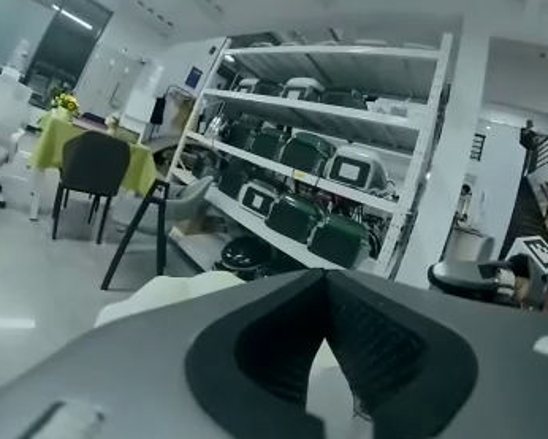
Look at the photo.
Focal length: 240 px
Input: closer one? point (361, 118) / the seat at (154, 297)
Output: seat at (154, 297)
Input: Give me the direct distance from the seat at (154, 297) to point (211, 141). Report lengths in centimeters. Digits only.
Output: 130
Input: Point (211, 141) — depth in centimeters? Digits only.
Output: 187
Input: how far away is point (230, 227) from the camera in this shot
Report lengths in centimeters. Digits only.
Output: 258
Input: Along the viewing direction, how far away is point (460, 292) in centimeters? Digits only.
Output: 24
